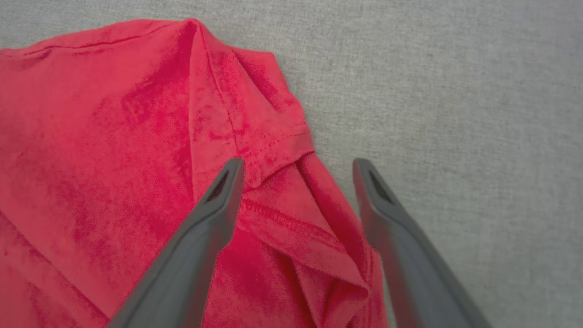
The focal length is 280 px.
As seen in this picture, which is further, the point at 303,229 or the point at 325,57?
the point at 325,57

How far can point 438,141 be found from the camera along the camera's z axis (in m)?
0.154

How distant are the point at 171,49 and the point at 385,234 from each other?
153 millimetres

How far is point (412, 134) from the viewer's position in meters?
0.155

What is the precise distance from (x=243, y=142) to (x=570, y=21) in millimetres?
227

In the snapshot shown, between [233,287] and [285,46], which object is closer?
[233,287]

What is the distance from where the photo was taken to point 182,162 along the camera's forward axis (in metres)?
0.153

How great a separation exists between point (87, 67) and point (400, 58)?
0.194 m

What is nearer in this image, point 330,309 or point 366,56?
point 330,309

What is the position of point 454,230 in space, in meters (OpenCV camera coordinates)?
(0.088, 0.036, 0.148)

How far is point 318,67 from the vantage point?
163 mm

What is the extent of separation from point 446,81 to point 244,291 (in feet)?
0.531

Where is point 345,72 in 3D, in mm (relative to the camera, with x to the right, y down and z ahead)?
(33, -55, 162)

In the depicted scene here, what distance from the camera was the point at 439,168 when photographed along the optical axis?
0.498ft

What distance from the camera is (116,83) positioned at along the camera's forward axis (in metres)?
0.162

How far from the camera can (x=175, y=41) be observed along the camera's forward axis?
6.21 inches

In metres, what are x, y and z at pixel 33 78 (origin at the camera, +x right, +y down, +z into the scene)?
(-0.166, -0.055, 0.171)

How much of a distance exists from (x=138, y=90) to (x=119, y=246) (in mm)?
88

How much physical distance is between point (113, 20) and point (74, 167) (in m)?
0.100

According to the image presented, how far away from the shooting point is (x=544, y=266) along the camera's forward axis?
143mm

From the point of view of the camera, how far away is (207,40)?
5.77 inches
